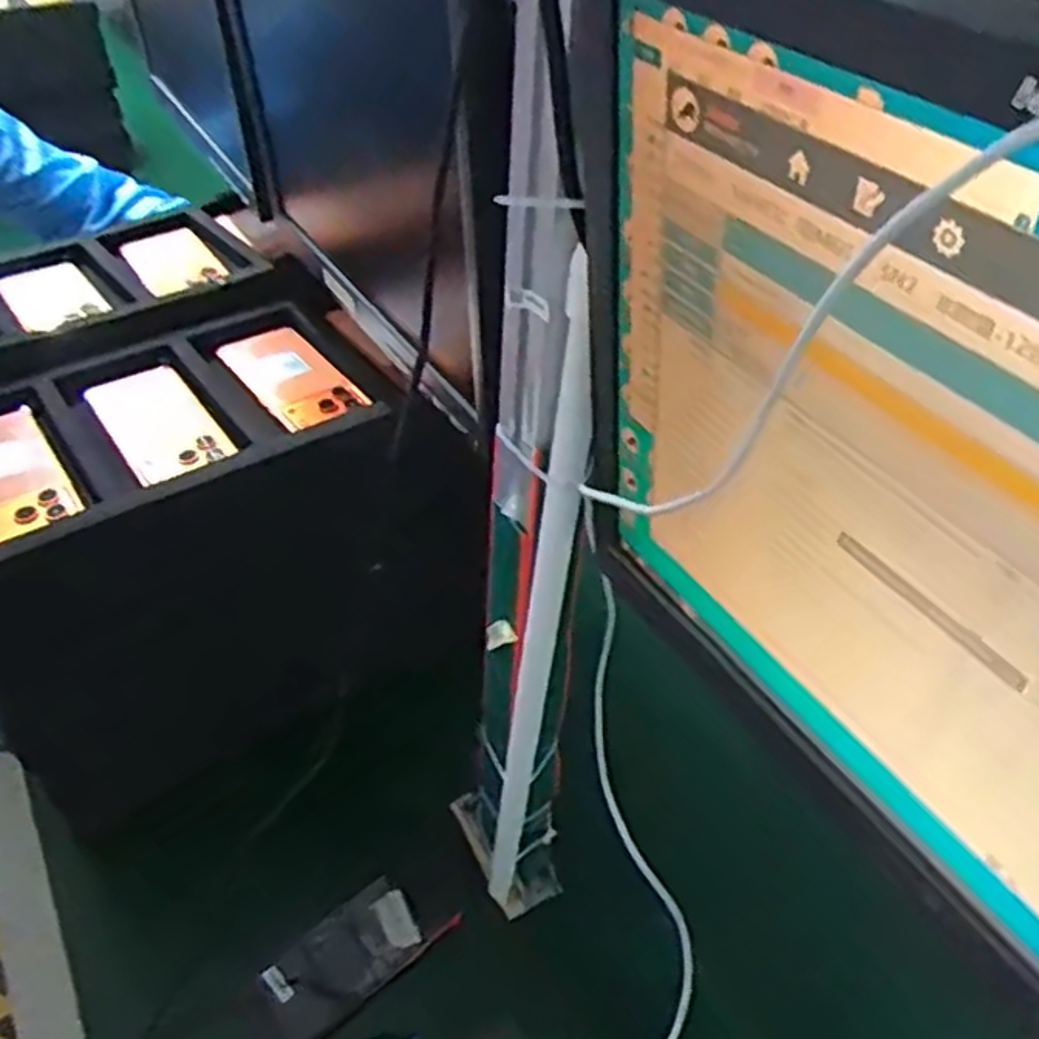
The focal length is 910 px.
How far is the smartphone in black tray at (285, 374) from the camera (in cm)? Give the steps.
Edge pixels: (216, 350), (372, 404)
Real size ≈ 14.7 cm
Size in pixels = √((372 − 216)² + (404 − 350)²) = 165 px
Depth = focal length × real size ÷ size in pixels = 910 × 14.7 ÷ 165 = 81.1 cm
